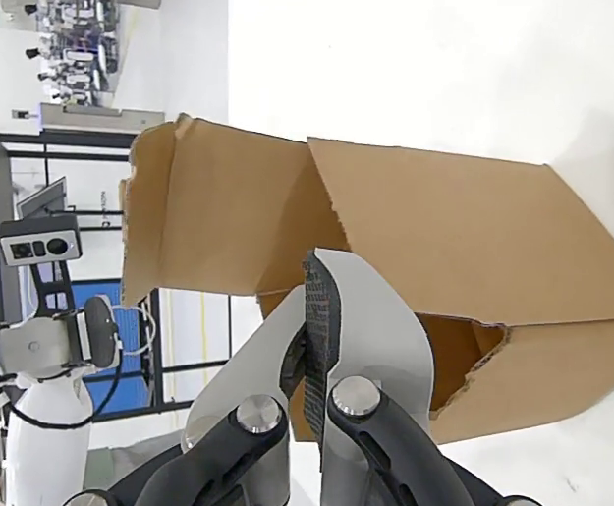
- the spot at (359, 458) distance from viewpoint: 82 mm
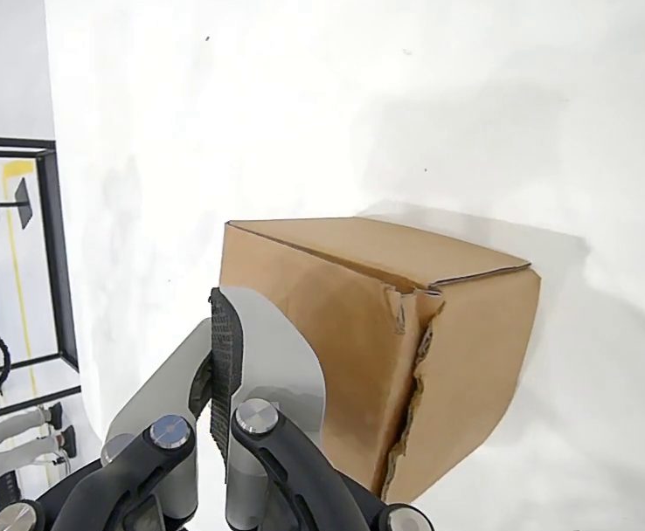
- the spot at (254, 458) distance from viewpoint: 79 mm
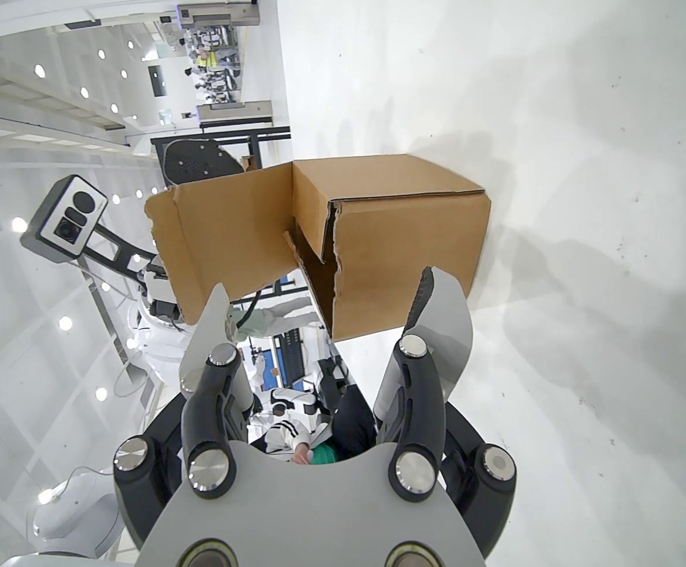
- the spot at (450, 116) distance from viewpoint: 159 mm
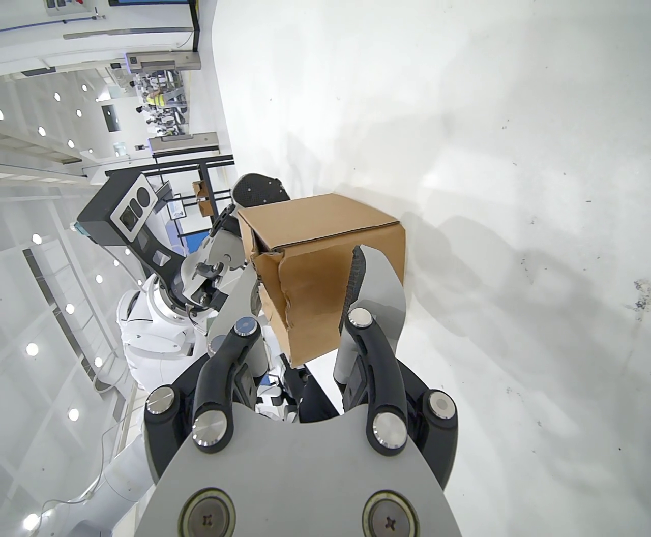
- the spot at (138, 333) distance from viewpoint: 297 mm
